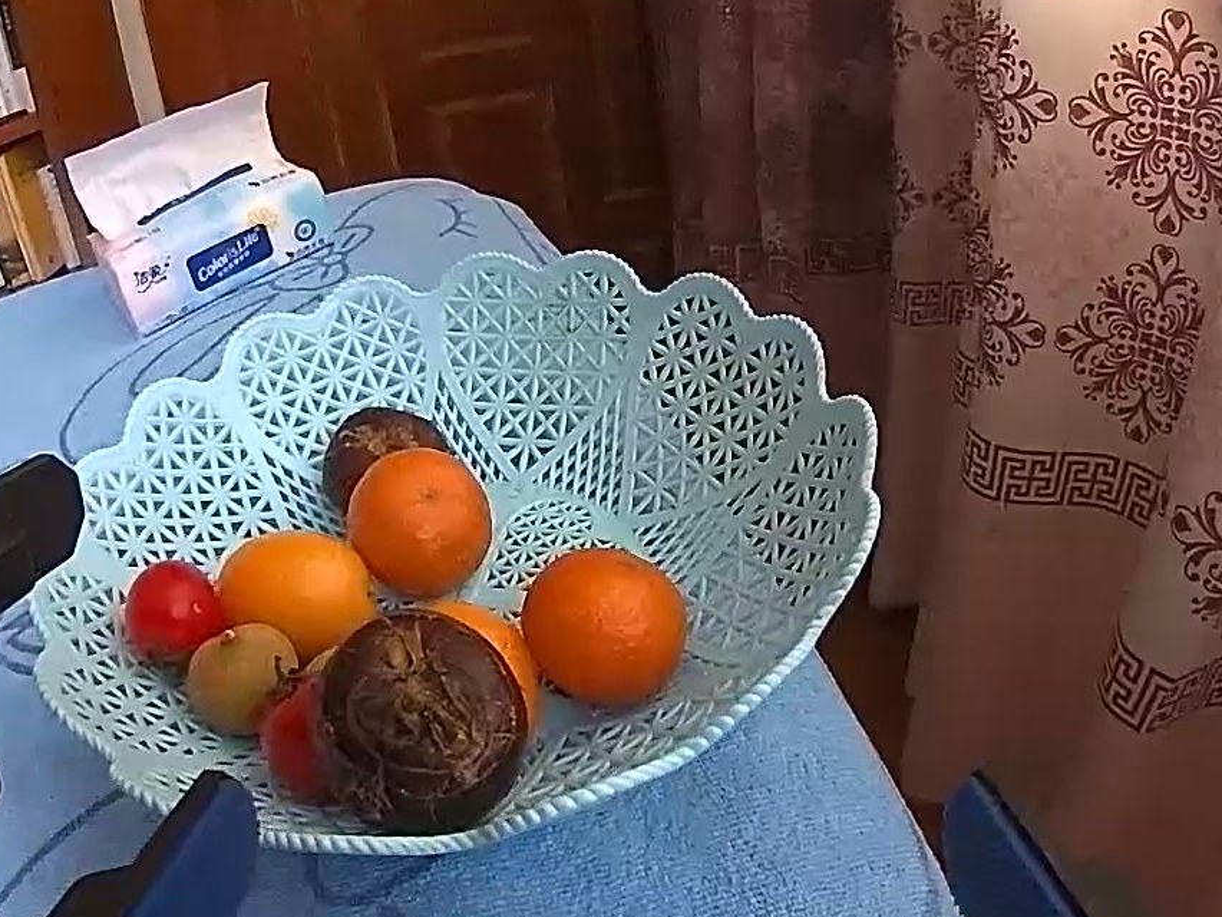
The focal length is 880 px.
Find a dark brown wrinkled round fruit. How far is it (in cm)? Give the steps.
Pixel: (423, 725)
Edge pixels: (424, 612), (424, 833)
Size in the image = 833 - 612 = 221 px
Real size: about 4.1 cm
Distance = focal length * real size / size in the image = 880 * 4.1 / 221 = 16.3 cm
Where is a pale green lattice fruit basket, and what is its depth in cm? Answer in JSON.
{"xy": [670, 428], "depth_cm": 26.7}
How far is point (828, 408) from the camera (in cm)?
21.7
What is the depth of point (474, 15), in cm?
109.9
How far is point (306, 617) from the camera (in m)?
0.21
